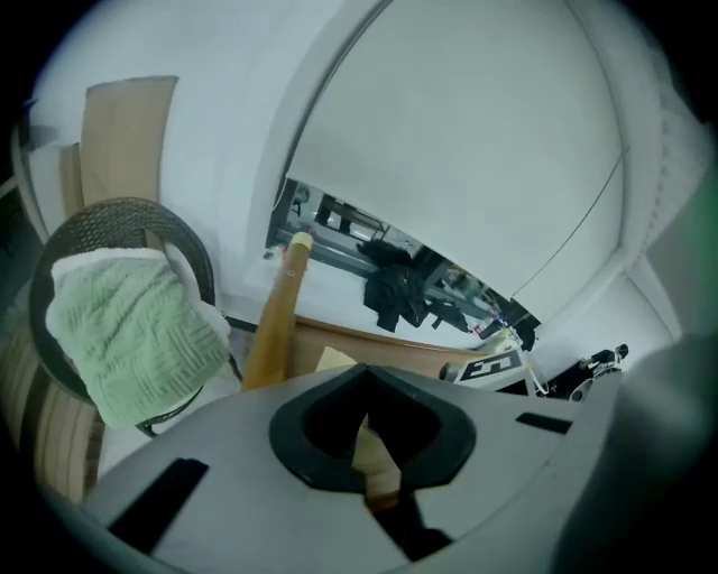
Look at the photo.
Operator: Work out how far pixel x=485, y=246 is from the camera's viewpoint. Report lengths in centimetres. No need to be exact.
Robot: Around 79cm
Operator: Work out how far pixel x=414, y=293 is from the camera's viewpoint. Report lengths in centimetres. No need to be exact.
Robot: Around 92cm
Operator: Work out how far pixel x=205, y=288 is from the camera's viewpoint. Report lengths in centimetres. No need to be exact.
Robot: Around 39cm
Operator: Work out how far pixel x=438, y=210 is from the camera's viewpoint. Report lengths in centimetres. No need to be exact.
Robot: Around 66cm
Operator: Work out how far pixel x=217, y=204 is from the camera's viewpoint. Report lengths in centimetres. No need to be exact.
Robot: Around 37cm
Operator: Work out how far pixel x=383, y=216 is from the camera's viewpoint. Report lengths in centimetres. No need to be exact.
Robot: Around 67cm
